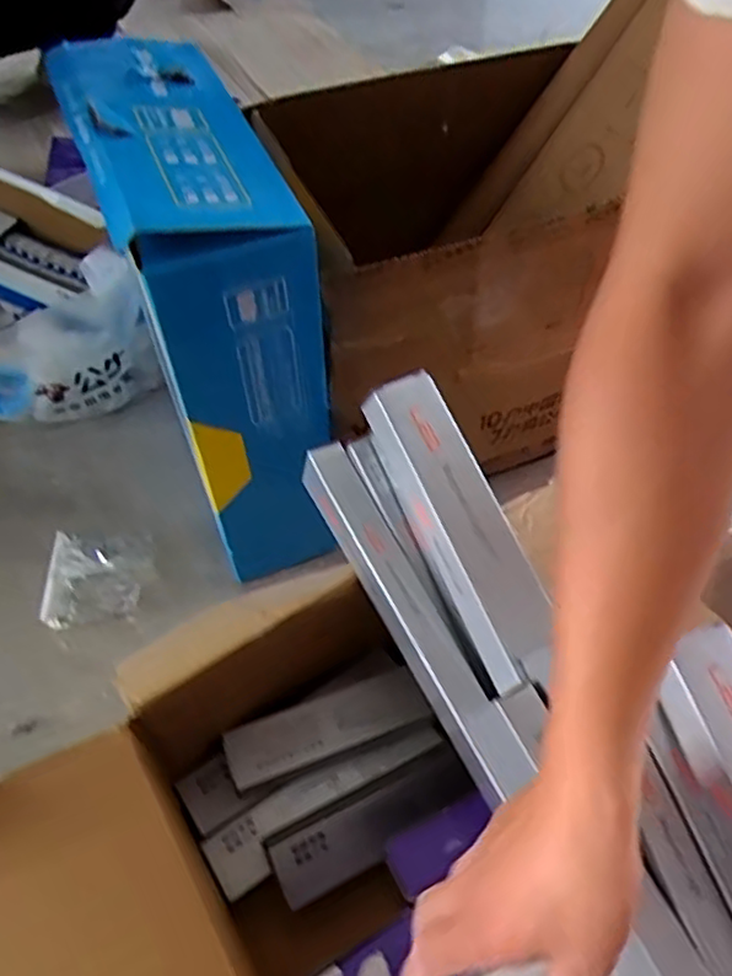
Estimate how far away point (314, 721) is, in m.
0.679
